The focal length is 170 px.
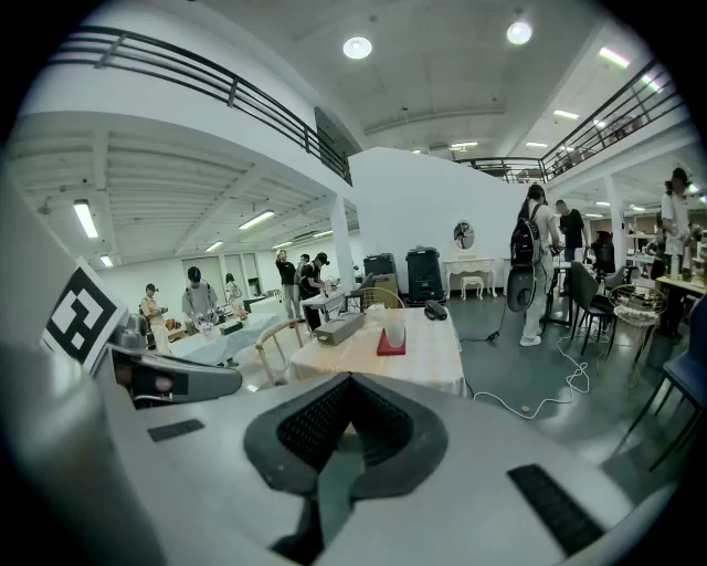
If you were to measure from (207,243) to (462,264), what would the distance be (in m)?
6.437

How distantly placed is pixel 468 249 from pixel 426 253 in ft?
3.577

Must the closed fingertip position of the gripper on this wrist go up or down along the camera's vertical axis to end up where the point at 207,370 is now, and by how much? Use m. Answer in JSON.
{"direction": "down", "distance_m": 0.021}

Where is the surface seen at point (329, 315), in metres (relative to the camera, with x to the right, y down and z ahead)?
(-0.429, 0.485, 2.920)

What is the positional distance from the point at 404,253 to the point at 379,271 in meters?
0.759

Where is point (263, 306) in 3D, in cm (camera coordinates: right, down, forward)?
(-232.8, 47.4, 398.7)

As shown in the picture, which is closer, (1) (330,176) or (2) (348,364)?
(2) (348,364)

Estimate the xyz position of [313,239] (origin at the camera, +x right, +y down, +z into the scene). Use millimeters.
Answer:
(-1283, -1542, 5064)

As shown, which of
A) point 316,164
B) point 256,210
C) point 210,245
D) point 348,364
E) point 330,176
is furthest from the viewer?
point 210,245

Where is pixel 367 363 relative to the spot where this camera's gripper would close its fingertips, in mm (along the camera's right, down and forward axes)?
(51, 195, 419)

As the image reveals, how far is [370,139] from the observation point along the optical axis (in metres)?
4.426

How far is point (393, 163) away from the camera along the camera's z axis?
120.31 inches

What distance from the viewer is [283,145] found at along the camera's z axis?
1680 mm

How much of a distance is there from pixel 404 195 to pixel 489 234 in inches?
75.20

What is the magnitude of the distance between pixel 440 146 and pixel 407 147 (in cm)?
105.0

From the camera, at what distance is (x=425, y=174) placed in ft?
9.552

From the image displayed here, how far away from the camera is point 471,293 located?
9.543ft

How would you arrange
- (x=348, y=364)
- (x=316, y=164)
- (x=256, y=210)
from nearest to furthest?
1. (x=348, y=364)
2. (x=316, y=164)
3. (x=256, y=210)

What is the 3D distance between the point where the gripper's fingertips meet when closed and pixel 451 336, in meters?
0.614

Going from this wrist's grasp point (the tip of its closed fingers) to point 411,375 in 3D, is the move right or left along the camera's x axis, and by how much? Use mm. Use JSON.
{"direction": "right", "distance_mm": 168}

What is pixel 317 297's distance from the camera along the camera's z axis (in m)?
2.650

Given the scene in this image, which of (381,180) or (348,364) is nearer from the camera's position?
(348,364)

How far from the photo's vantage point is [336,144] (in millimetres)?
4089

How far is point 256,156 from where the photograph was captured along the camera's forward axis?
4.556 ft

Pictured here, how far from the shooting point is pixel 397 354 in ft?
1.773

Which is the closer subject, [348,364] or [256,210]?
[348,364]

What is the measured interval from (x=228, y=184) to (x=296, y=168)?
1178 millimetres
